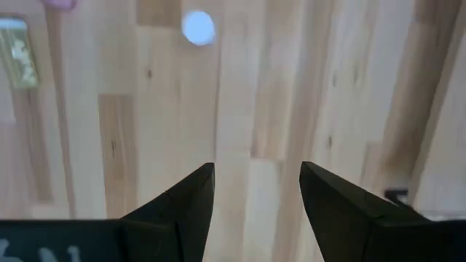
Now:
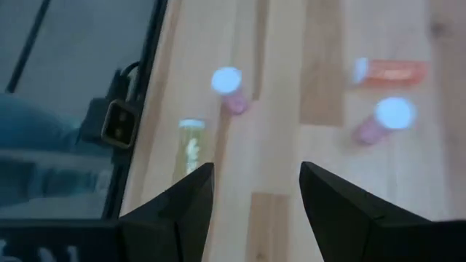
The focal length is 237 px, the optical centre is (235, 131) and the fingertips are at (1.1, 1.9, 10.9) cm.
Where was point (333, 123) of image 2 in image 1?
[170, 25]
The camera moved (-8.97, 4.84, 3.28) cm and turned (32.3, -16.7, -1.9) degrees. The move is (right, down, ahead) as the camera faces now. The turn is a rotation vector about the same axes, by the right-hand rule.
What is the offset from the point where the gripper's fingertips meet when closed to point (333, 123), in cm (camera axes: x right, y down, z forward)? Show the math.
In image 1: (170, 25)
Lens distortion: small
With the camera's turn undone = (170, 25) rotated by (-32.3, 16.7, 1.9) degrees = (246, 166)
Parallax in x = 246 - 333 = -87 px
Pixels from centre = 246 - 235 = 11 px
Depth = (focal length * move right - pixels from centre * move ahead) / parallax = (237 * (-8.97) - 11 * 3.28) / (-87) = (-2125.89 - 36.08) / (-87) = -2161.97 / (-87) = 24.9 cm
Right of the camera = (x - centre x) * depth / focal length = (333 - 235) * 24.9 / 237 = 10.3 cm
Down from the camera = (y - centre y) * depth / focal length = (123 - 131) * 24.9 / 237 = -0.8 cm
Offset = (right, down, depth) - fingertips = (10.3, -0.8, 24.9) - (1.1, 1.9, 10.9) = (9.2, -2.7, 14.0) cm
Between the fingers? no
